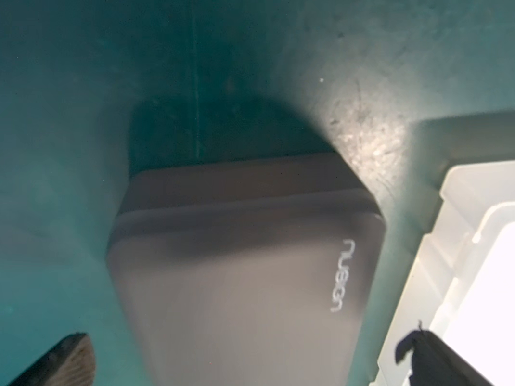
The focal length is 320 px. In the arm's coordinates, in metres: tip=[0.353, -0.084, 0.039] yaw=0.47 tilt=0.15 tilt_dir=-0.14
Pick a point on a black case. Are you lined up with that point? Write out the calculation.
Black case: pixel (247, 291)
Where the gripper would land: (253, 331)
Error right in the picture ≈ -0.001 m
Error up in the picture ≈ 0.018 m
Picture right, in the arm's axes = (cos(yaw), sin(yaw)) = (cos(0.47), sin(0.47)) = (0.892, 0.453)
Picture up, in the arm's axes = (-sin(yaw), cos(yaw)) = (-0.453, 0.892)
Move = error right × picture right + error up × picture up = -0.001 × (0.892, 0.453) + 0.018 × (-0.453, 0.892) = (-0.009, 0.016) m
New position = tip + move = (0.353, -0.084) + (-0.009, 0.016) = (0.344, -0.068) m
Length of the move = √((-0.009)² + 0.016²) = 0.018 m
Lined up (within 0.02 m)? 0.018 < 0.02, so yes
